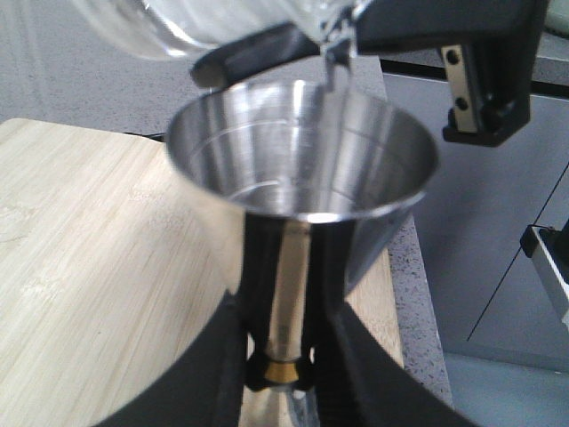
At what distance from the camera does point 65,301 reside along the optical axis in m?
0.204

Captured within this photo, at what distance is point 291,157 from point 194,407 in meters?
0.069

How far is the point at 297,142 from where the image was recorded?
0.382 feet

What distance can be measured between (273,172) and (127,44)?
49 mm

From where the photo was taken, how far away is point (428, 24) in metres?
0.097

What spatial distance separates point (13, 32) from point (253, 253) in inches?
23.38

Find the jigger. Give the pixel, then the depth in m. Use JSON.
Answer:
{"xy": [302, 151], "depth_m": 0.118}

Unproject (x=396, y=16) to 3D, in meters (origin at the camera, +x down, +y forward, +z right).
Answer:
(-0.038, 0.094, 0.024)

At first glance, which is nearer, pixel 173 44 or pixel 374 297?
pixel 173 44

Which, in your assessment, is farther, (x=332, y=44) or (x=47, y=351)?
(x=47, y=351)

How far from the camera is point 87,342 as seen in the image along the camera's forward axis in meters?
0.188

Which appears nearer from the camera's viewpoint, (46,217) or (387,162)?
(387,162)

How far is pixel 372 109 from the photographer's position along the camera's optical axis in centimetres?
10.7

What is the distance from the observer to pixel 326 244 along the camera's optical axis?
0.071m

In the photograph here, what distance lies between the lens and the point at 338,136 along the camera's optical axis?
0.375 feet

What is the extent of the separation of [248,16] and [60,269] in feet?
0.588

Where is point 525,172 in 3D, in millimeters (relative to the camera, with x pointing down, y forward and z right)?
(-43, 816, 444)

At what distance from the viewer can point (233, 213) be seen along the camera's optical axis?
0.070 m
